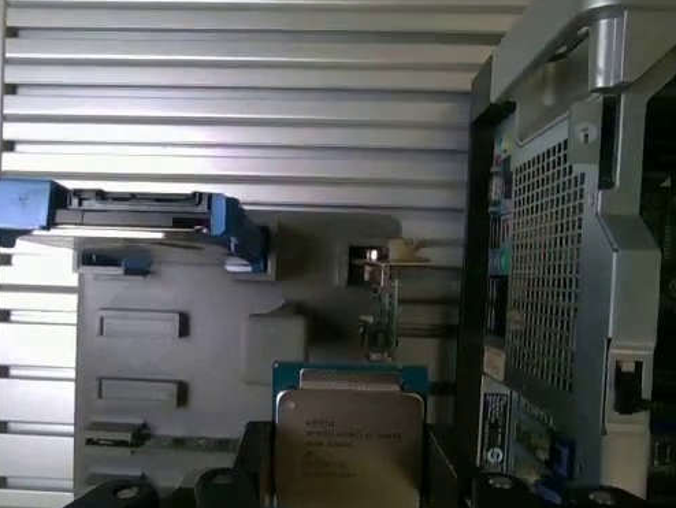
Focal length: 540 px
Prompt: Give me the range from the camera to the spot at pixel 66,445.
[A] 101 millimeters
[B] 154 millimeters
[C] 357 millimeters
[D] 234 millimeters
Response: [C]

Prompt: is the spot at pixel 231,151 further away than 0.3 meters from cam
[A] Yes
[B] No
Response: [A]

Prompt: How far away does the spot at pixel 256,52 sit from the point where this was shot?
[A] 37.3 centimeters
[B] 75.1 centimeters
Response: [A]

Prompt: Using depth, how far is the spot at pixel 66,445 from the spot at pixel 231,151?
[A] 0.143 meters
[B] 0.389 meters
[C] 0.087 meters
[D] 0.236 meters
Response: [D]

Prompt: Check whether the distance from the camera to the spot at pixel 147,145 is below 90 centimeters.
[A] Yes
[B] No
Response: [A]

